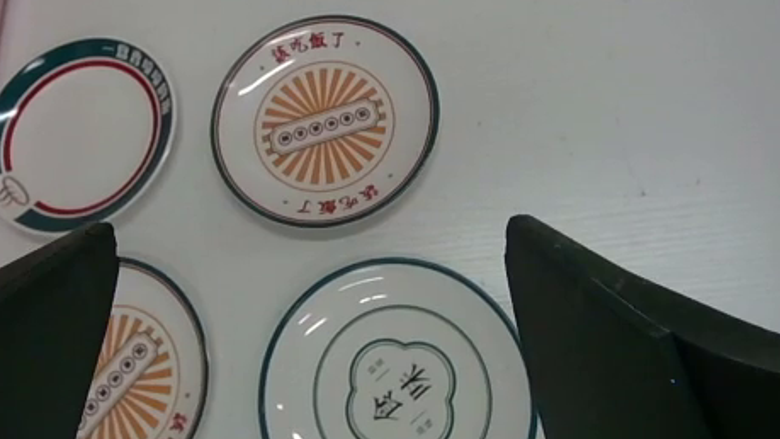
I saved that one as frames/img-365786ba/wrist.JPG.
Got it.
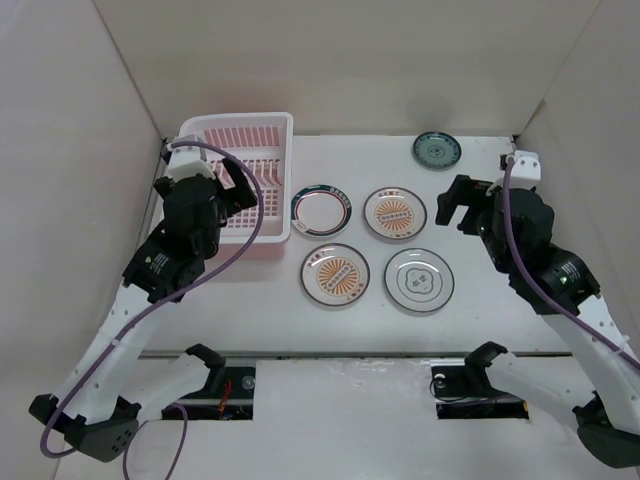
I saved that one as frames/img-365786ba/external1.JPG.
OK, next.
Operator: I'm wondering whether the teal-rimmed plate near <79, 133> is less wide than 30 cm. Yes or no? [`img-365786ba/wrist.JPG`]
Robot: yes
